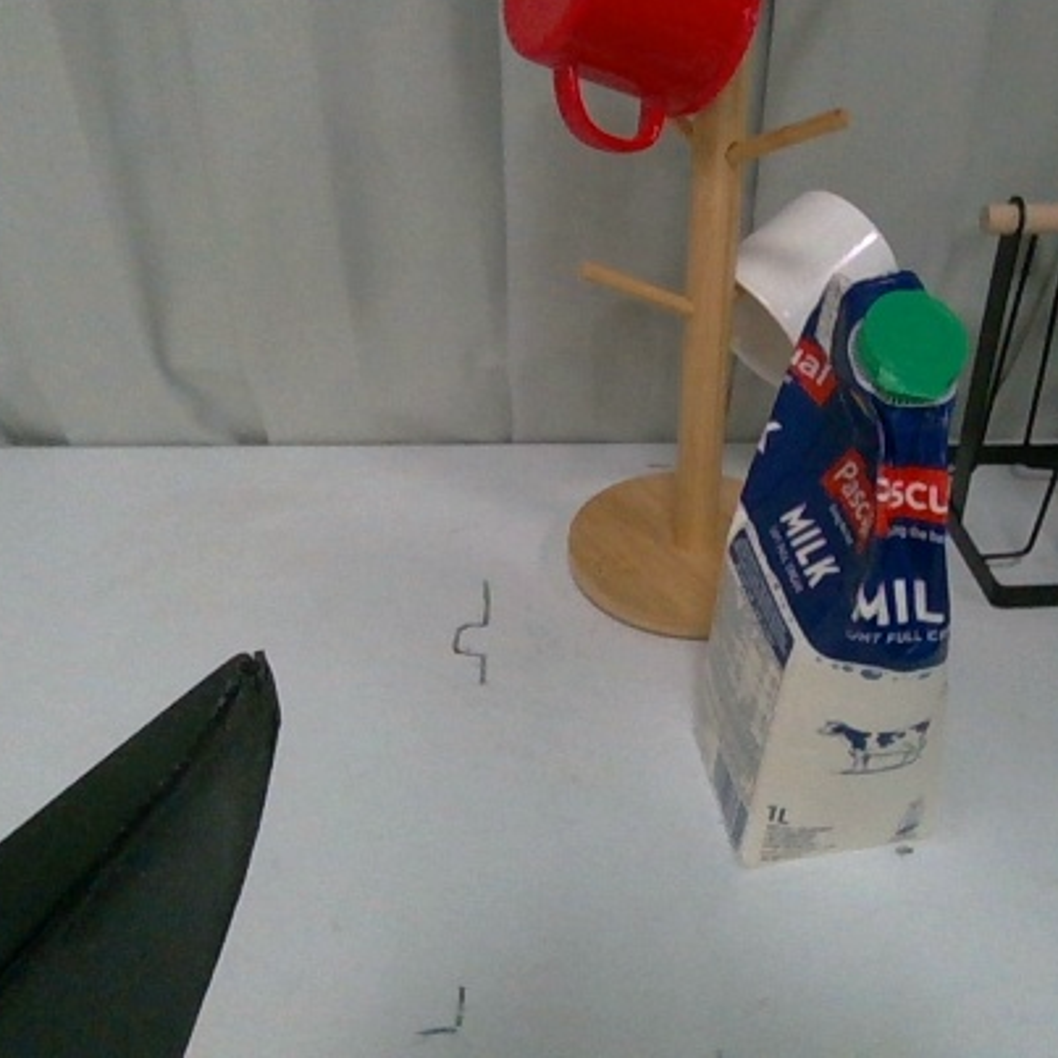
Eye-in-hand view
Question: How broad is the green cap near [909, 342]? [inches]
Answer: 1.1 in

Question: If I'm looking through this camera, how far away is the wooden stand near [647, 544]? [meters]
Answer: 0.513 m

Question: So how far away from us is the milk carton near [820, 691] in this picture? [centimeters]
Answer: 31.5 cm

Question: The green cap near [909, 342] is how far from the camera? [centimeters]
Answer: 27.8 cm

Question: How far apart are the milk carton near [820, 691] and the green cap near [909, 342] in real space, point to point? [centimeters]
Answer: 10.9 cm

